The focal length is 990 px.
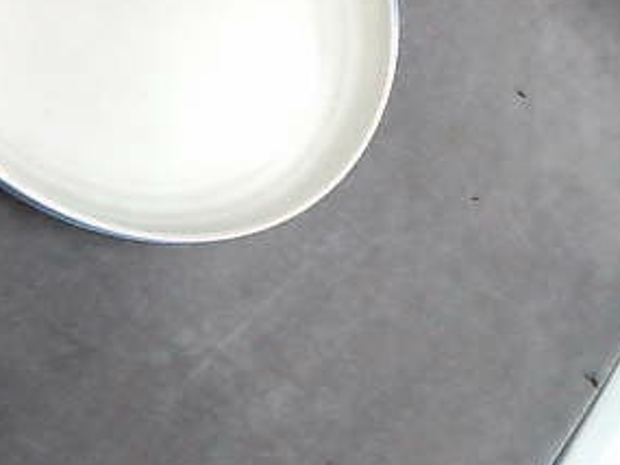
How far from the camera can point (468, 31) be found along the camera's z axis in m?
0.534

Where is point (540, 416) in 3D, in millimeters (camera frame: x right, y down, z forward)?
(107, 85, 450)

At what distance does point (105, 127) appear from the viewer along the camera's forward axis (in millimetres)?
396

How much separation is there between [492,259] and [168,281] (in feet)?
0.544

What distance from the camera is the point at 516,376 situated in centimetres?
45.4

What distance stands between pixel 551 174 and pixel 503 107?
44mm

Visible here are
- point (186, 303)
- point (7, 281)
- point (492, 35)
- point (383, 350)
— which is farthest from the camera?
point (492, 35)

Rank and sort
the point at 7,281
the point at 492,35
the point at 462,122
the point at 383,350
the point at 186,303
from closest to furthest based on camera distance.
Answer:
the point at 7,281
the point at 186,303
the point at 383,350
the point at 462,122
the point at 492,35

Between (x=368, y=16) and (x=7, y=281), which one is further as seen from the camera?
(x=368, y=16)

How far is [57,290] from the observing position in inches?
14.80

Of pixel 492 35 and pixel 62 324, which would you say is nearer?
pixel 62 324

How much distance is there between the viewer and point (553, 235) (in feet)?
1.643

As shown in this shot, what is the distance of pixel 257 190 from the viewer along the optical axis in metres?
0.421

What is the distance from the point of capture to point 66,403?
36.2 centimetres

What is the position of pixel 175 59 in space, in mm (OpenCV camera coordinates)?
(-56, -72, 418)

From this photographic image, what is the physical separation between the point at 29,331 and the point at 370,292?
148 millimetres

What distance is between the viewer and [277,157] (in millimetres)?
432

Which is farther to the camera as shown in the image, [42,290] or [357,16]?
[357,16]

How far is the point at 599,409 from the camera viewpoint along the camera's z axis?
46.6 centimetres

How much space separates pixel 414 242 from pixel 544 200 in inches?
3.52

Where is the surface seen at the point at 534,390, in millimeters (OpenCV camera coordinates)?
(105, 74, 454)

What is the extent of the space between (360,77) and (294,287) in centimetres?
9.9

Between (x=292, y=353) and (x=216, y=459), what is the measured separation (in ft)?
0.185
